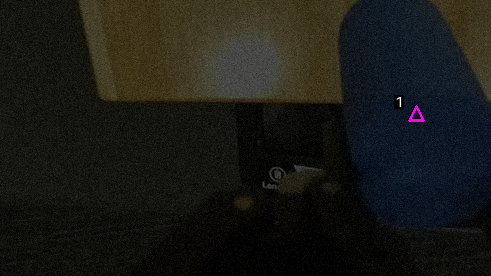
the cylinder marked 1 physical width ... 39 millimeters
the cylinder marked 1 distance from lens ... 138 millimeters
